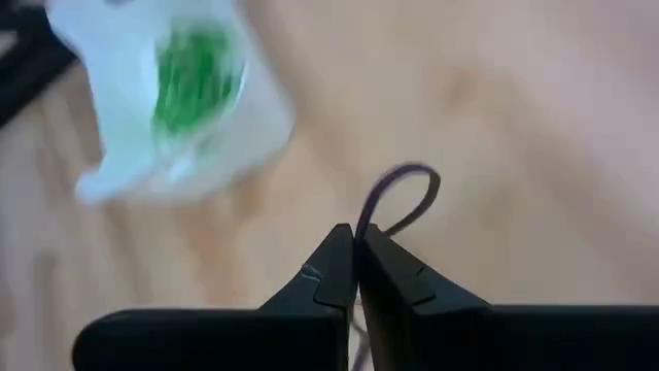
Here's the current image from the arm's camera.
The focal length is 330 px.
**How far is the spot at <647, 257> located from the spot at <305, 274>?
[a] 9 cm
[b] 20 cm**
b

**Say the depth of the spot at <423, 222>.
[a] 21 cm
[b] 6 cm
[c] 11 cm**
a

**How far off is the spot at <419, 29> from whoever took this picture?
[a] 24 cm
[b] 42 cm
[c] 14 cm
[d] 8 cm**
a

